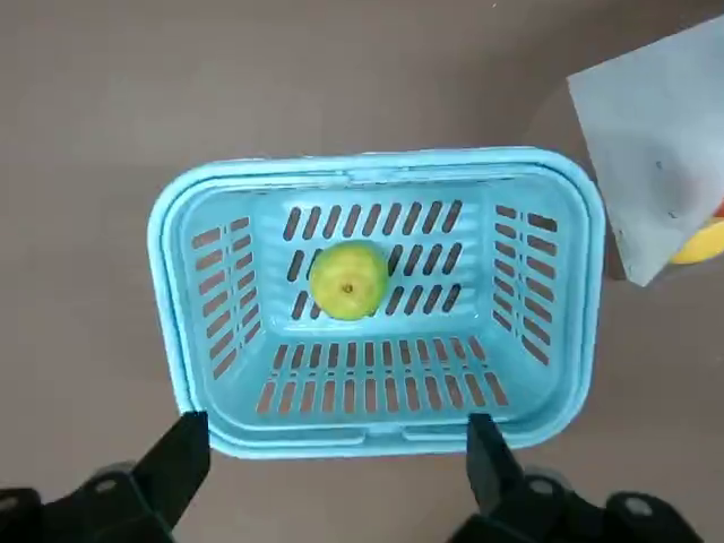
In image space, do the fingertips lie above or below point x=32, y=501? In the picture, the fingertips are above point x=32, y=501.
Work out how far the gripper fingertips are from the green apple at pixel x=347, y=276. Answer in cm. Distance is 27.8 centimetres.
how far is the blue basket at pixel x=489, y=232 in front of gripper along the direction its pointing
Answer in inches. Approximately 13.2 inches.
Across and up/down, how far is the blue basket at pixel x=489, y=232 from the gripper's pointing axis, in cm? Go 13.9 centimetres to the right and 5.9 centimetres up.
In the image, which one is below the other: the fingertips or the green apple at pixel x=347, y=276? In the image, the fingertips are below the green apple at pixel x=347, y=276.
